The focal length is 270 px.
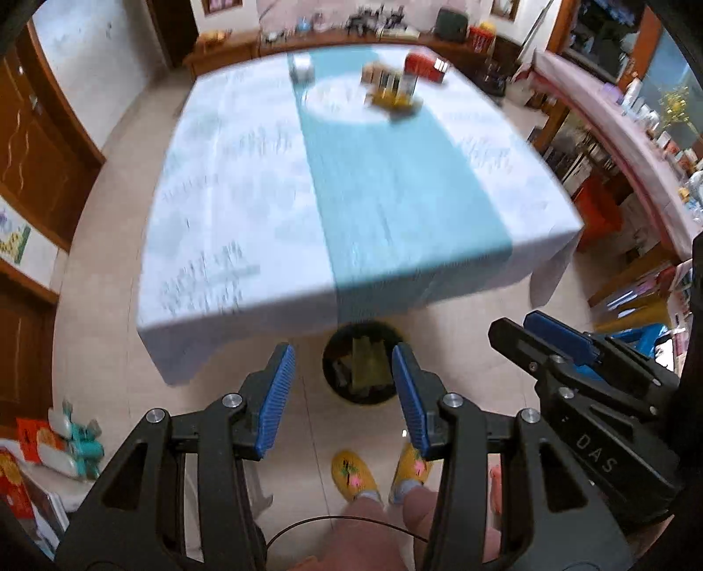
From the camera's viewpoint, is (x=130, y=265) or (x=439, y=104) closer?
(x=439, y=104)

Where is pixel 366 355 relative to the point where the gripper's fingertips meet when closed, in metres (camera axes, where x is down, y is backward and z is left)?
(0.198, -0.661, -0.063)

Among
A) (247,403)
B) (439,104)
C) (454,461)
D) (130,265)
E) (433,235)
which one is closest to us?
(454,461)

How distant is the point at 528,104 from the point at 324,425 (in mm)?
2935

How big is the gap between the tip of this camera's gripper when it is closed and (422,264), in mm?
183

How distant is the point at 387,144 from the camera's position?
362mm

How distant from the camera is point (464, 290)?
13.87 inches

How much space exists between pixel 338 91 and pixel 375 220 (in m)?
0.315

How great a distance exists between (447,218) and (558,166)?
1.660 meters

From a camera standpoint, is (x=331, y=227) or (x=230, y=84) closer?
(x=331, y=227)

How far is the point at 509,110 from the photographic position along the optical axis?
5.482 ft

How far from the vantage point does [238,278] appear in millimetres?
276

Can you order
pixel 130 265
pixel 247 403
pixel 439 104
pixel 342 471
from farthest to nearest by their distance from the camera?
1. pixel 130 265
2. pixel 342 471
3. pixel 439 104
4. pixel 247 403

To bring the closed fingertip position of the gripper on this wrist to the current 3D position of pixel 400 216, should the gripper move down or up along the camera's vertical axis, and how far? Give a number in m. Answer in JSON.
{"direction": "up", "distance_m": 0.107}

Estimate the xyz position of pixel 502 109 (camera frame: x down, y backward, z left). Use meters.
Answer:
(-1.425, -1.665, -1.324)

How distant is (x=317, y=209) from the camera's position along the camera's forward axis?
1.026ft

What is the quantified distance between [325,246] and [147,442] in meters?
0.258

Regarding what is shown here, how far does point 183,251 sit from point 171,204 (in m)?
0.093

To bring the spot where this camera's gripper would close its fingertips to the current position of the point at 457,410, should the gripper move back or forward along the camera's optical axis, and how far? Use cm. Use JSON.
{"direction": "back", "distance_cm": 6.2}

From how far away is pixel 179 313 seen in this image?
0.258 metres

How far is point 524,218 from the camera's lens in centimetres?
31.3

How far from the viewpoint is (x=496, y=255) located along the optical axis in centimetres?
30.1

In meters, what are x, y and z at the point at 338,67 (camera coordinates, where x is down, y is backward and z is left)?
(-0.473, -0.474, 0.014)

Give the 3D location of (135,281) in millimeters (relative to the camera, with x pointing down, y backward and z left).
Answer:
(15, -1012, 1007)

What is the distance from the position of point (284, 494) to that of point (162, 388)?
62.0 cm

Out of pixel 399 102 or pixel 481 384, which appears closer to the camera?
pixel 399 102

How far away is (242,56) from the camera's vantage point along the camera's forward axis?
47.66 inches
